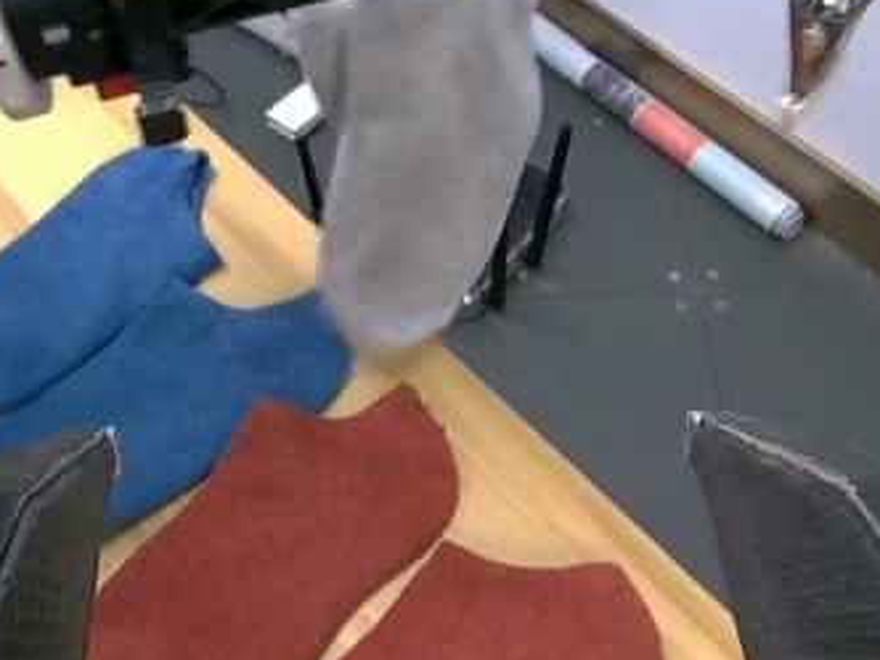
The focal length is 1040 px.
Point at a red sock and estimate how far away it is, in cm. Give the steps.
Location: (319, 507)
Edge pixels: (179, 518), (319, 651)
Size in pixels = √((319 − 179)² + (651 − 518)²) = 193 px
True size ≈ 7.6 cm
Depth = focal length × true size ÷ size in pixels = 1040 × 7.6 ÷ 193 = 41.0 cm
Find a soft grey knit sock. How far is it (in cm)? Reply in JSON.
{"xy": [417, 62], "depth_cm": 33.2}
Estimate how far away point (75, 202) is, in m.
0.511
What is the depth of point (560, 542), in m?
0.408
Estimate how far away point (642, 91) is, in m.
1.333
